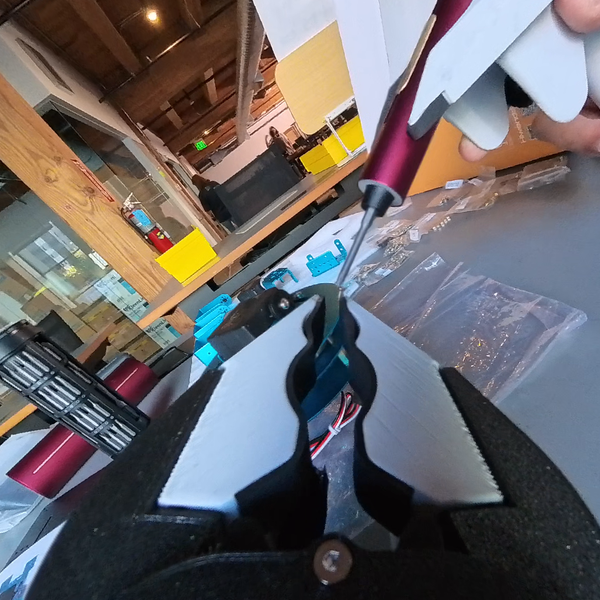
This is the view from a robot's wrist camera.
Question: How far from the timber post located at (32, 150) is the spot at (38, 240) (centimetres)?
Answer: Roughly 205.1 cm in a straight line.

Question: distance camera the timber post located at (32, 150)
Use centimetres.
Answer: 236.2 cm, roughly.

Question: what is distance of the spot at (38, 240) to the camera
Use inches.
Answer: Somewhere near 159.9 in.

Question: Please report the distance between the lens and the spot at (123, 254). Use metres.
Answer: It's 2.585 m away.

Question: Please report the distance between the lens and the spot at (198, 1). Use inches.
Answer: 217.7 in or so.

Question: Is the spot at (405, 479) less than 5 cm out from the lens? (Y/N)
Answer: N

